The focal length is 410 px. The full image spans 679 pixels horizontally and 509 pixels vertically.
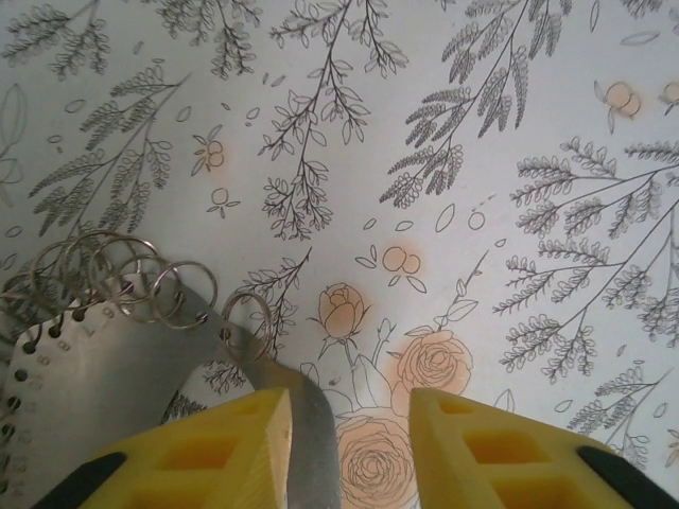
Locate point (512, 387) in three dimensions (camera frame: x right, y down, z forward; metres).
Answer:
(0.061, 0.048, 0.148)

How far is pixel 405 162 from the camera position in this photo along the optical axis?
14.5 centimetres

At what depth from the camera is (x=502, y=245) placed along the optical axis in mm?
147

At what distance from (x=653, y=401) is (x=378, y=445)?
0.103m

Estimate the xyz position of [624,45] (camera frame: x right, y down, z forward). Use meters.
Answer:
(0.101, -0.076, 0.147)

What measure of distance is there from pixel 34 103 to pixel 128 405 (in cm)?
10.8

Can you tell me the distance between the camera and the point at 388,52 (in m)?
0.144

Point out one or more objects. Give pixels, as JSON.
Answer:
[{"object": "keyring", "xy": [125, 311]}]

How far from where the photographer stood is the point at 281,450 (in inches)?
3.29

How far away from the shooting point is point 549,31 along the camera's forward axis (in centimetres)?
14.6

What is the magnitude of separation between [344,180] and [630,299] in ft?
0.371

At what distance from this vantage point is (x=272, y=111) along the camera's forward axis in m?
0.143

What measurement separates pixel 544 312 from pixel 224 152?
12.7 centimetres

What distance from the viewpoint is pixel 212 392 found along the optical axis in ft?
0.472

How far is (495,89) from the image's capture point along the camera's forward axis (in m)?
0.146
